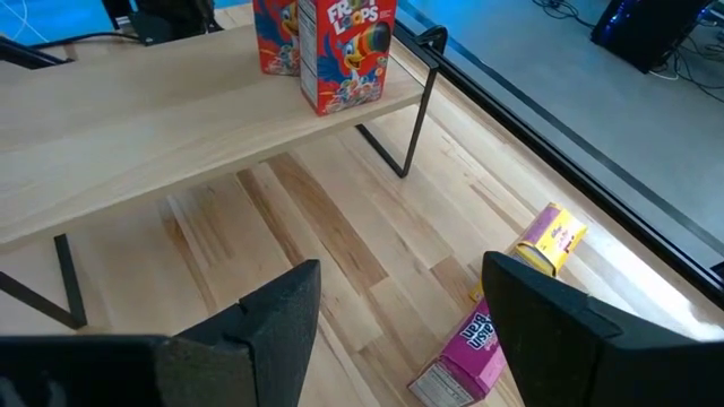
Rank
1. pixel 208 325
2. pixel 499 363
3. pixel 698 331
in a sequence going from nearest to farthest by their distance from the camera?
pixel 208 325 → pixel 499 363 → pixel 698 331

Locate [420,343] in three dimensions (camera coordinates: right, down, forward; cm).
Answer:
(5.4, 14.8, 38.9)

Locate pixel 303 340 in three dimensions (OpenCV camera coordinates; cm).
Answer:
(-1.5, 3.2, 8.5)

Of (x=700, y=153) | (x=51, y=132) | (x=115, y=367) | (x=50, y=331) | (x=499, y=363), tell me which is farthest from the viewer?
(x=700, y=153)

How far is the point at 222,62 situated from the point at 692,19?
2762 millimetres

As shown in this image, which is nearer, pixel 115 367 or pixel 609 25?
pixel 115 367

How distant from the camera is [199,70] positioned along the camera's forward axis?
0.383 m

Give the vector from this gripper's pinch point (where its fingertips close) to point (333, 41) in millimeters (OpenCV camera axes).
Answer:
(-40, -153, 192)

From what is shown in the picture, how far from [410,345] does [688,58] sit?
3279mm

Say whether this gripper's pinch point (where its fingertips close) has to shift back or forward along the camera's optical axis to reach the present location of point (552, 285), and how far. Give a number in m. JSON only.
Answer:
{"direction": "back", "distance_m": 0.029}

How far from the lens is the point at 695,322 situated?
1.421 ft

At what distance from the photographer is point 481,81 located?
2.195m

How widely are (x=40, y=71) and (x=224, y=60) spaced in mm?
172

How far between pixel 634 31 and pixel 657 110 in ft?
2.009

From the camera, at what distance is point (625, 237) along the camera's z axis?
1.629ft

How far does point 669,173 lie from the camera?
185.5 cm

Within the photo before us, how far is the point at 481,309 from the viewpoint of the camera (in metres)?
0.289

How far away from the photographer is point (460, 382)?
26.6 centimetres

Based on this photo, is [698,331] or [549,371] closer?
[549,371]

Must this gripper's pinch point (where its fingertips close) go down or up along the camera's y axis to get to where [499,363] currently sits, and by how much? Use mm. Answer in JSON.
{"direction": "down", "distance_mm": 96}

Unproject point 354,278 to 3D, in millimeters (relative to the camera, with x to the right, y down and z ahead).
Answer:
(-16, 86, 425)

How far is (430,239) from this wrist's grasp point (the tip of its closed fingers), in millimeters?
364

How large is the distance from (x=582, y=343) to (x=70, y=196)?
0.344 metres

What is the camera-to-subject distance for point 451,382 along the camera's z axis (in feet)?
0.903

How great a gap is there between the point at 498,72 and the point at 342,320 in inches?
89.03

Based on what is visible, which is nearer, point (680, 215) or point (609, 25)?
point (680, 215)

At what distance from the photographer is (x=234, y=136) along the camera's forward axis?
334 millimetres
